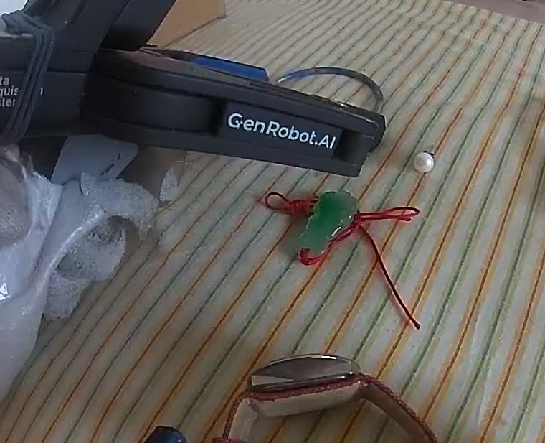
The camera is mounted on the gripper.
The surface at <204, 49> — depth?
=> 30.1 centimeters
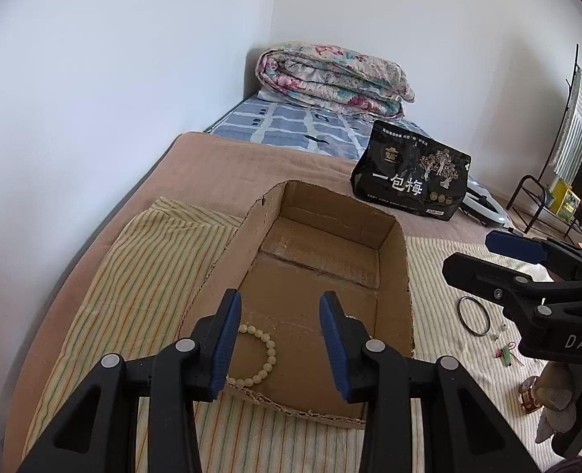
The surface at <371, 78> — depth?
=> 92.2 centimeters
